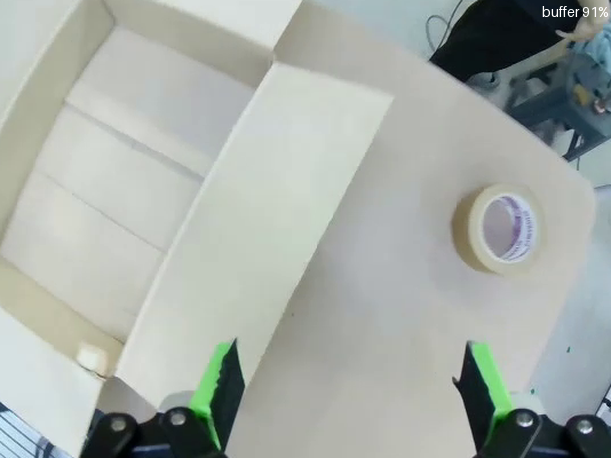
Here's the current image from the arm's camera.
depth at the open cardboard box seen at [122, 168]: 46.0 cm
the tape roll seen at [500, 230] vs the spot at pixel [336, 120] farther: The tape roll seen at [500, 230]
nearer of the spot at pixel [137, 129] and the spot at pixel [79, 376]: The spot at pixel [79, 376]
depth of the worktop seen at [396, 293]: 47.6 cm
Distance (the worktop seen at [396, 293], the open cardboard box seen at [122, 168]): 36.3 cm
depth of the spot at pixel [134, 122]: 46.2 cm
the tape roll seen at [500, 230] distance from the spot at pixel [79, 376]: 52.0 cm
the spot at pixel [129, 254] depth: 45.5 cm
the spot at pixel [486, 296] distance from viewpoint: 48.4 cm
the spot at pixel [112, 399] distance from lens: 44.5 cm
